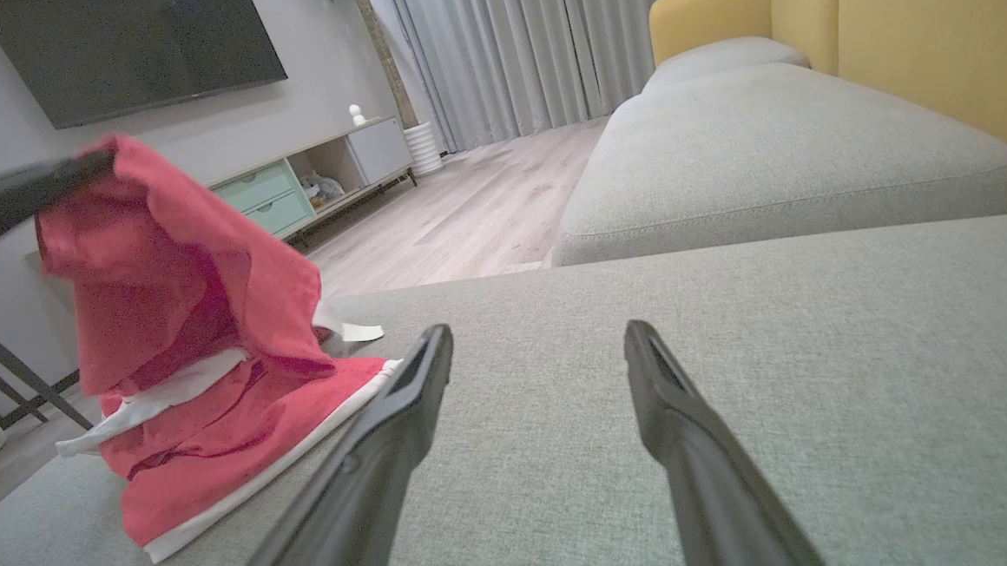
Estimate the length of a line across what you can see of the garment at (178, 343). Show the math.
True size ≈ 18.7 cm
Edges: (69, 197), (271, 466)
Size in the image = sqrt((271 - 69)^2 + (466 - 197)^2) = 336 px
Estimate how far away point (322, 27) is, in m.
2.748
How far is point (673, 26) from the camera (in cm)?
229.0
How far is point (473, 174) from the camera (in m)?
2.821
